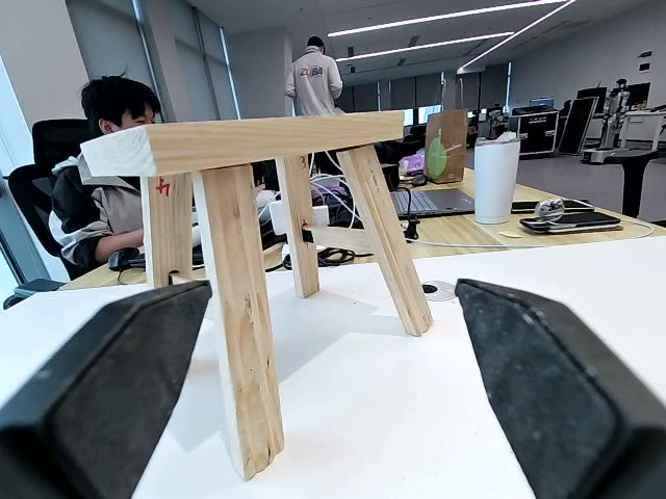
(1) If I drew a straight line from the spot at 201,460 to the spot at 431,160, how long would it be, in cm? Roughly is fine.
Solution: 132 centimetres
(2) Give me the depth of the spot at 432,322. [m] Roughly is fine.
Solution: 0.36 metres
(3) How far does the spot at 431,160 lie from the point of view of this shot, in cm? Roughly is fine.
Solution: 130 centimetres
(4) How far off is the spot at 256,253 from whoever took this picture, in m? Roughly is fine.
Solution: 0.19 metres
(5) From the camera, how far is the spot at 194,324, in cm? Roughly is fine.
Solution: 9 centimetres
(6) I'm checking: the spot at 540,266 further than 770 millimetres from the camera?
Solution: no
